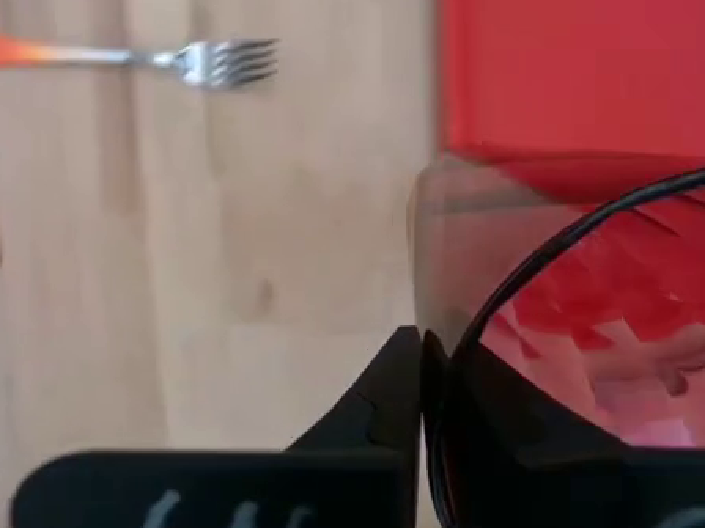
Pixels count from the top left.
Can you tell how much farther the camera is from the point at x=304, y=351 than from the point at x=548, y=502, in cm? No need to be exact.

Something like 30 centimetres.

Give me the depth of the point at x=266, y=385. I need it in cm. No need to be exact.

35 centimetres from the camera.

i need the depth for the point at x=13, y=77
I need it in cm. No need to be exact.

It's 32 centimetres away.

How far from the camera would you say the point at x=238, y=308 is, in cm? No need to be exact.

Maybe 34 centimetres.

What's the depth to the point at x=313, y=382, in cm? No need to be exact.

35 centimetres or so.

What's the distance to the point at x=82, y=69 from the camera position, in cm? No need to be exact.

Somewhere near 32 centimetres.

